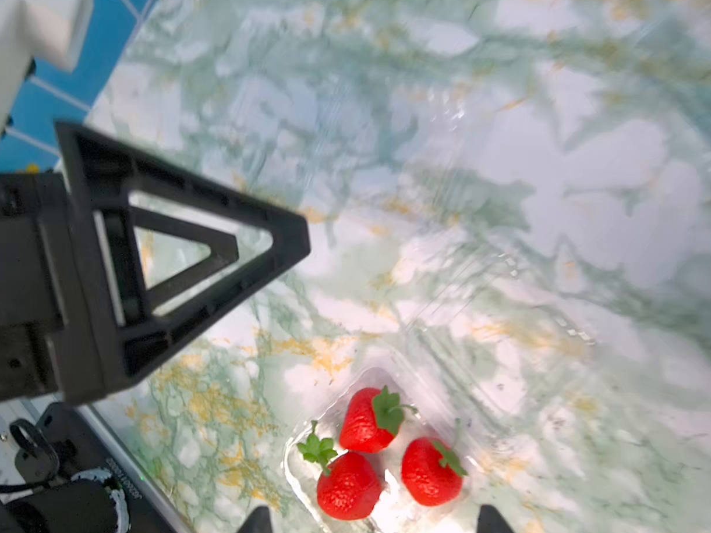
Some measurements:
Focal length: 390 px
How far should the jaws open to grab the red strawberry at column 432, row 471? 0.036 m
